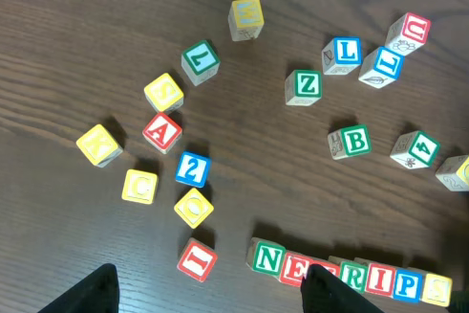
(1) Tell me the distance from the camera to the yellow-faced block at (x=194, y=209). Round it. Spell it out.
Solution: Twelve inches.
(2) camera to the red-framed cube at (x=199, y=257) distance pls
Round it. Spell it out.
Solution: Twelve inches.
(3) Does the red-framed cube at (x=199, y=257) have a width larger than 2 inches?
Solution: No.
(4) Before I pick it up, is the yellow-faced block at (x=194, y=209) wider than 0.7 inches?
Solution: Yes.
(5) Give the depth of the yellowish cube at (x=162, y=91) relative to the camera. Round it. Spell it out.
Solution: Twelve inches.
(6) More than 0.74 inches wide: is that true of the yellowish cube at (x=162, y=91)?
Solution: Yes.
